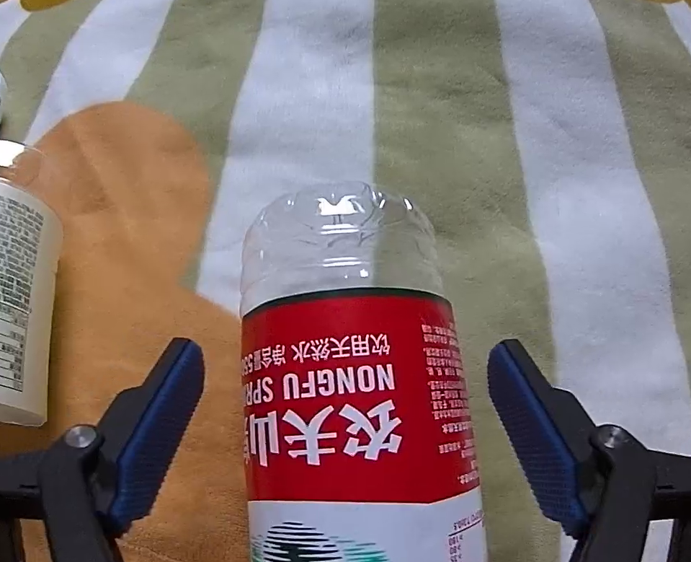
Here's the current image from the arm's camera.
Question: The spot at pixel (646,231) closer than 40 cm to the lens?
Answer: Yes.

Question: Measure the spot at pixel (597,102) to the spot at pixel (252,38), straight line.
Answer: approx 20.1 cm

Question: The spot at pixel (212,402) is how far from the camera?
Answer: Approximately 15.1 cm.

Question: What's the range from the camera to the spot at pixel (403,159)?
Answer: Its depth is about 19.4 cm.

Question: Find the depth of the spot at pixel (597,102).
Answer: 20.5 cm or so.

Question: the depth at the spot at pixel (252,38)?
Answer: The camera is 22.3 cm from the spot at pixel (252,38).

